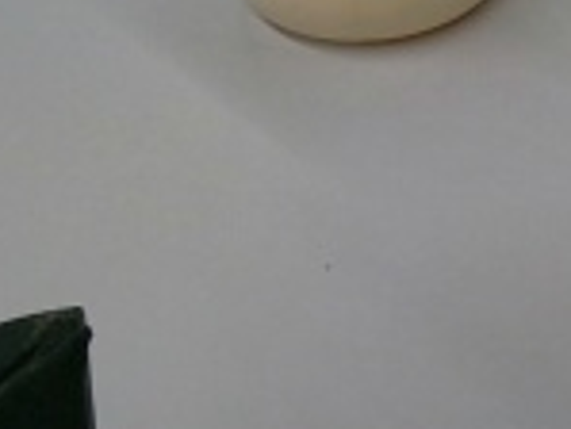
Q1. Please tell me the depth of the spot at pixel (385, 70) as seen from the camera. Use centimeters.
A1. 27.8

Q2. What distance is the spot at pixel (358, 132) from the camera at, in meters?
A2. 0.259

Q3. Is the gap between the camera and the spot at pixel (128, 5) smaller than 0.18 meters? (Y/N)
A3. N

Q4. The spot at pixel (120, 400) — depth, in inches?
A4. 8.1

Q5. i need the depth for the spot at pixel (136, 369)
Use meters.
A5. 0.212

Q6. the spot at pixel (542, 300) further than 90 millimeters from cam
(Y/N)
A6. Y

